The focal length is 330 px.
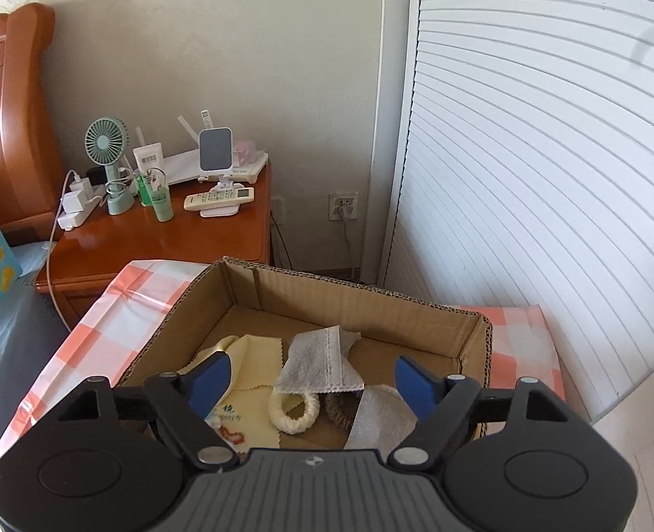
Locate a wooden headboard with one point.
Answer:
(9,110)

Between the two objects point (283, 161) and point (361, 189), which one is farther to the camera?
point (361, 189)

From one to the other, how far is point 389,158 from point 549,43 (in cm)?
59.3

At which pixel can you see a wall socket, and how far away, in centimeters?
(343, 206), 94.1 centimeters

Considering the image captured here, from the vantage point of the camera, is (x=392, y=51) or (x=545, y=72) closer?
(x=545, y=72)

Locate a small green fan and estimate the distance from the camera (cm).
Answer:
[104, 143], 53.2 cm

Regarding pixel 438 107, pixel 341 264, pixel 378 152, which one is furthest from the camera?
pixel 341 264

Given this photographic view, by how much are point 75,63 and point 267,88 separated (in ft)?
1.698

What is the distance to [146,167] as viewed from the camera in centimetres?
50.9

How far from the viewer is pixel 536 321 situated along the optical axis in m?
0.334

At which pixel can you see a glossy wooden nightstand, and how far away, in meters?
(160, 240), 0.539 meters

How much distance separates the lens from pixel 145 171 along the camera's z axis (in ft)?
1.678

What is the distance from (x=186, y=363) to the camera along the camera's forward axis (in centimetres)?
27.6

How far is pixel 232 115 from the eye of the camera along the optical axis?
72.7 centimetres

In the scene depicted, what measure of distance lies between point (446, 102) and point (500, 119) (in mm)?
175

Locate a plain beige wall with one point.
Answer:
[218,57]

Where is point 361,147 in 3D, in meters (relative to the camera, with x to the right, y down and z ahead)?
(0.091, -0.310, 0.828)

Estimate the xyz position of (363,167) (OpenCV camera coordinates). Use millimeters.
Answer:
(99, -267, 869)

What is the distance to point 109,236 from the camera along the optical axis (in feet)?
1.805

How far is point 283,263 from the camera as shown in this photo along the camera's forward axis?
41.36 inches

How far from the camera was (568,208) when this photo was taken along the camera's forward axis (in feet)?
0.952

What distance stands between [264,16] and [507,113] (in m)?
0.558
